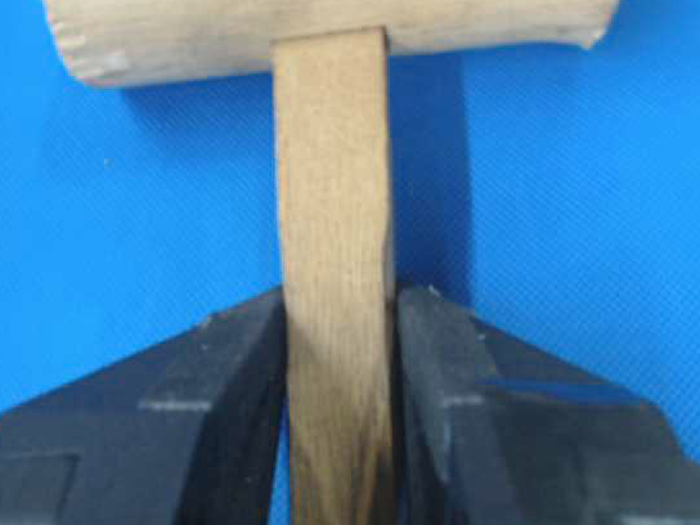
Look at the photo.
The z-distance from the camera to the spot at pixel (303, 116) is 14.6 centimeters.
The scene depth at the spot at pixel (220, 167) is 16.2 centimeters.
Measured in 3D, the distance from the spot at pixel (220, 167) to the spot at pixel (578, 215) is 6.7 centimeters.
From the viewpoint of this photo, the spot at pixel (546, 138) is 15.2 centimeters away.
Measured from the camera, the spot at pixel (627, 62) is 15.4 centimeters away.
